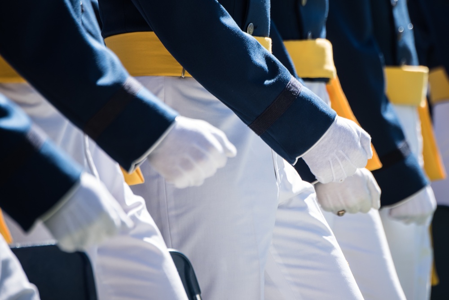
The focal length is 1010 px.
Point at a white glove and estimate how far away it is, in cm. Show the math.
Location: (86, 216)
Opposite edges: (50, 231), (117, 202)
Span in pixels = √((117 - 50)² + (231 - 202)²) = 73 px
Actual span ≈ 9.6 cm
Depth = focal length × actual span / span in pixels = 1010 × 9.6 / 73 = 132.8 cm
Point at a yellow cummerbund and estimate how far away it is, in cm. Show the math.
Location: (151, 54)
Opposite edges: (106, 45), (270, 51)
Span in pixels = √((270 - 106)² + (51 - 45)²) = 164 px
Actual span ≈ 29.7 cm
Depth = focal length × actual span / span in pixels = 1010 × 29.7 / 164 = 182.9 cm
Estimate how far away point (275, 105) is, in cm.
167.5
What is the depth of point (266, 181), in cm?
182.1
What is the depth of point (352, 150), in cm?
171.6
